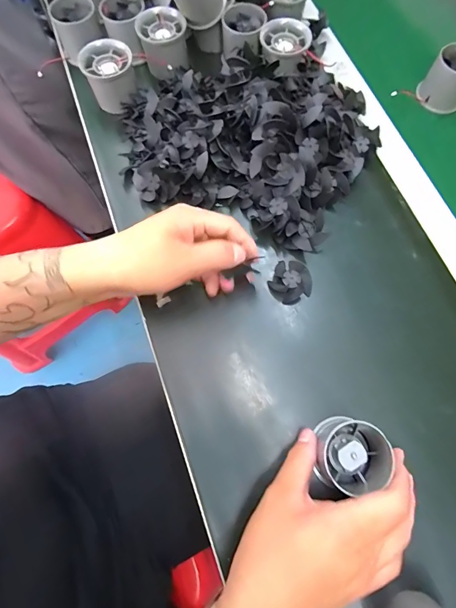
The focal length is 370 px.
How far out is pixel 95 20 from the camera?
0.459 meters

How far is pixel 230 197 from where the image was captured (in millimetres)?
379

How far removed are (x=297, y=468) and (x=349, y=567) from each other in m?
0.066

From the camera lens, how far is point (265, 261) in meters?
0.386

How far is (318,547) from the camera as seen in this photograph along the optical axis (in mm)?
240

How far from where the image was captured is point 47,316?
32.2cm

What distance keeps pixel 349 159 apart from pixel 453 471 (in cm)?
32.1

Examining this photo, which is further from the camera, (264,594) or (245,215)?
(245,215)

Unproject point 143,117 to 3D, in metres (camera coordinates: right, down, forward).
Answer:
(-0.092, -0.207, 0.400)

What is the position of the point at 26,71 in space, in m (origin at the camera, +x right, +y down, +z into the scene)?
(-0.269, -0.315, 0.495)

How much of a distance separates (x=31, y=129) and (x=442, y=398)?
675 millimetres

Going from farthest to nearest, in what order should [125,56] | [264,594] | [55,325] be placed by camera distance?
[55,325] > [125,56] > [264,594]

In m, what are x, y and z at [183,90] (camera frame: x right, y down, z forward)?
(-0.049, -0.238, 0.400)

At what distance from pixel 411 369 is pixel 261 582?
0.237 meters

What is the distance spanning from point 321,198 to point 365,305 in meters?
0.120

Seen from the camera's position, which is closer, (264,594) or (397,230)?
(264,594)

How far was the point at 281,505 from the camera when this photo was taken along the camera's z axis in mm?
264

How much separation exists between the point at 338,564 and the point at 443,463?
17.6 cm

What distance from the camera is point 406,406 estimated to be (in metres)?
0.369

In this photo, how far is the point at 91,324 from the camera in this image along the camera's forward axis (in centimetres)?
112.0

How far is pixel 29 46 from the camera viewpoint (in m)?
0.486

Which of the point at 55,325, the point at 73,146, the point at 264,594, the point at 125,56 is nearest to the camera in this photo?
the point at 264,594

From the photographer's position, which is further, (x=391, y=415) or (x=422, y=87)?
(x=422, y=87)
